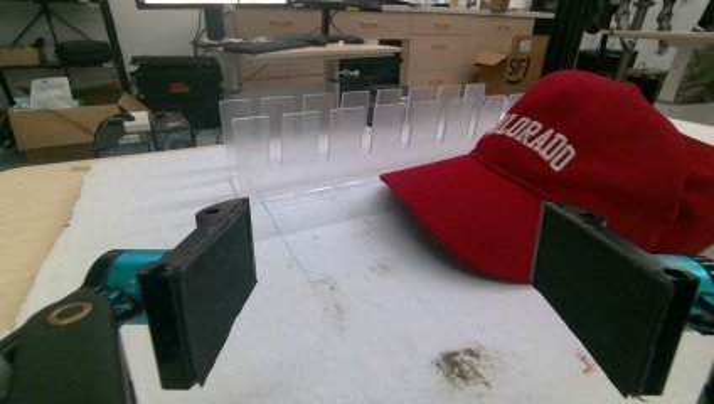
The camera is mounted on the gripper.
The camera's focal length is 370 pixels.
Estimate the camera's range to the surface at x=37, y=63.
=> Approximately 224.6cm.
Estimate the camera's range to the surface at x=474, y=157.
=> Approximately 28.4cm.
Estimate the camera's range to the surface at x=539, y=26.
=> Approximately 319.8cm.
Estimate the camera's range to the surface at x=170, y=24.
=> Approximately 261.0cm.
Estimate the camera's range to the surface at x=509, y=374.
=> Approximately 15.5cm.
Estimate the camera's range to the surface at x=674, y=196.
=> Approximately 21.8cm.
